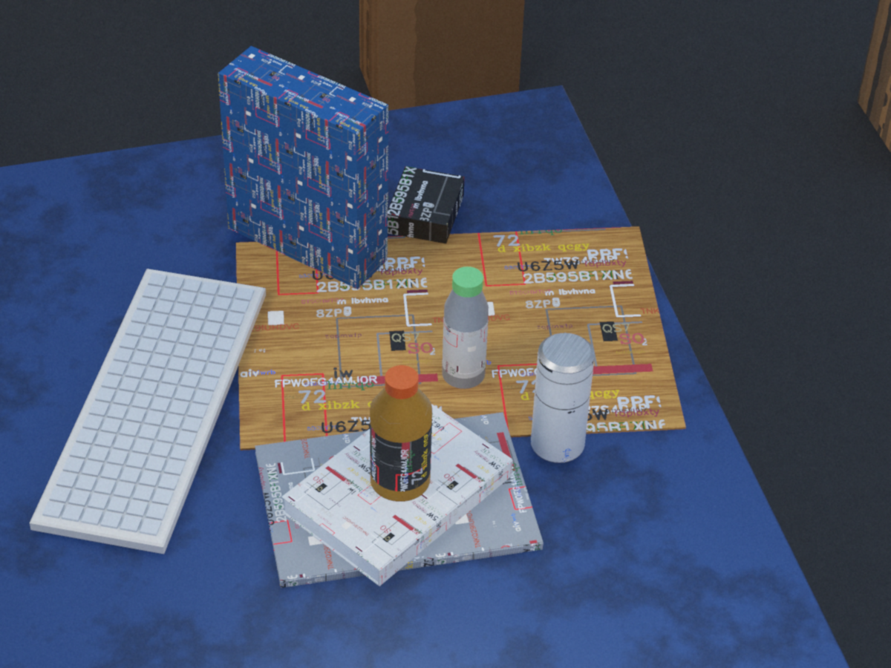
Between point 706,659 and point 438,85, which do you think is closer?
point 706,659

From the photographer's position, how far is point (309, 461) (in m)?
1.951

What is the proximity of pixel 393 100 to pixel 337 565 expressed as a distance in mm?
2031

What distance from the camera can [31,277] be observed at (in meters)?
2.141

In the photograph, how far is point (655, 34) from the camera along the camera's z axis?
4013 millimetres

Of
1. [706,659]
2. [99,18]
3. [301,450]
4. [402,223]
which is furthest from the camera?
[99,18]

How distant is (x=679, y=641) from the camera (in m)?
1.825

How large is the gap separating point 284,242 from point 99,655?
1.790 feet

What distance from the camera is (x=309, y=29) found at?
13.109 ft

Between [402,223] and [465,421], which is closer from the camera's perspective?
[465,421]

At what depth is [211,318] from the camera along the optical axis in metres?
2.077

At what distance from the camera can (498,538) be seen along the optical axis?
74.35 inches

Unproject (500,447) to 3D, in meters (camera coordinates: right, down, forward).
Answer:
(0.053, 0.111, 1.970)

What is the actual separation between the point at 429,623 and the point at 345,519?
0.126m

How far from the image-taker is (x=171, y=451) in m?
1.949

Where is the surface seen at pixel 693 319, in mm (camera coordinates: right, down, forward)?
(424, -25, 3437)

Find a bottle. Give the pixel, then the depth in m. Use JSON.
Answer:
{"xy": [465, 330], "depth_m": 1.980}

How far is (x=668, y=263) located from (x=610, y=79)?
0.526m
